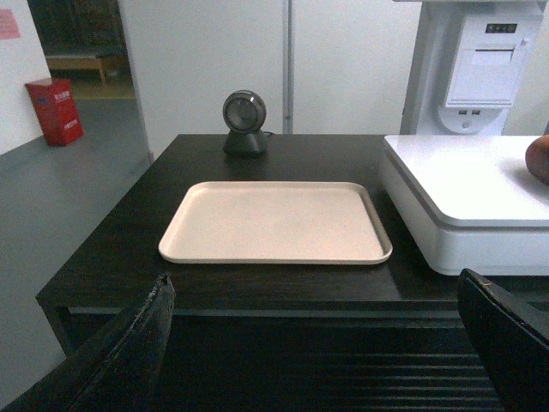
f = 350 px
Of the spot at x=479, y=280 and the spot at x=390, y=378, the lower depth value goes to the spot at x=479, y=280.
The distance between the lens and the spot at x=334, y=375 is 42.1 cm.
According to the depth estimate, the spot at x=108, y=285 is 39.7 cm from the camera.
